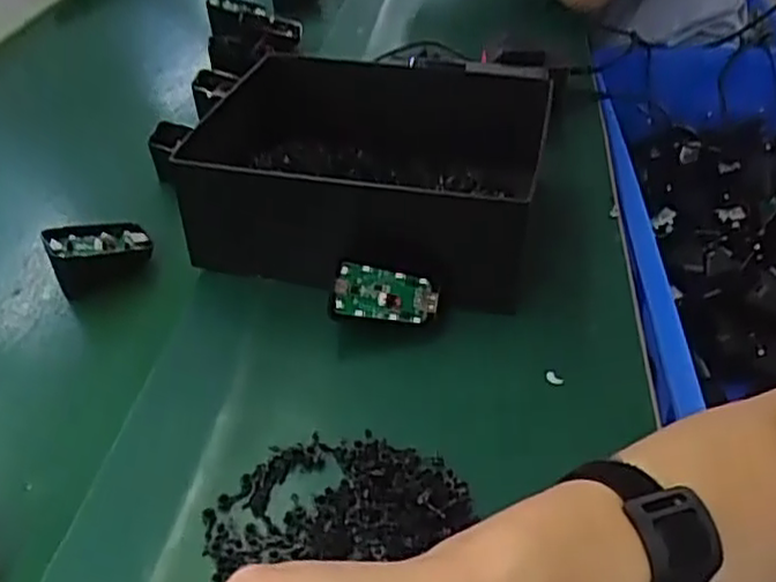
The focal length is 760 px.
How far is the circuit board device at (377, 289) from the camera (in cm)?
48.5
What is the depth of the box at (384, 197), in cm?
57.8
